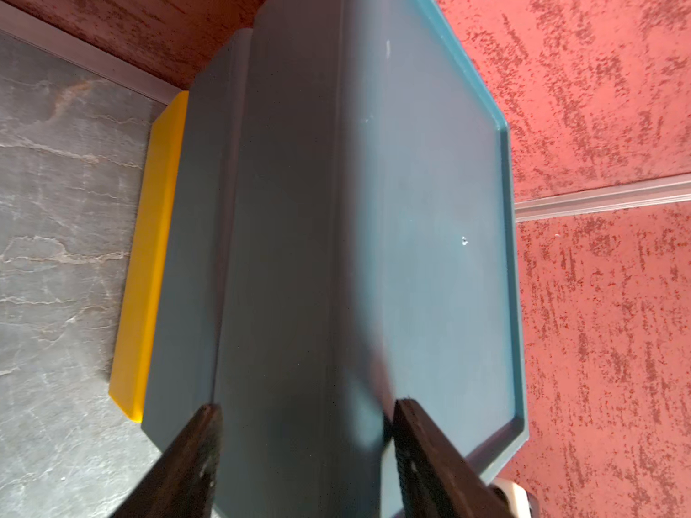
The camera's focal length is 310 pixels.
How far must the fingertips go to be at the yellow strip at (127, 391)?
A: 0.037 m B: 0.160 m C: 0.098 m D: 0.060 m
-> B: 0.160 m
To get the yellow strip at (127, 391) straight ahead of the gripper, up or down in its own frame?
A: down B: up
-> A: down
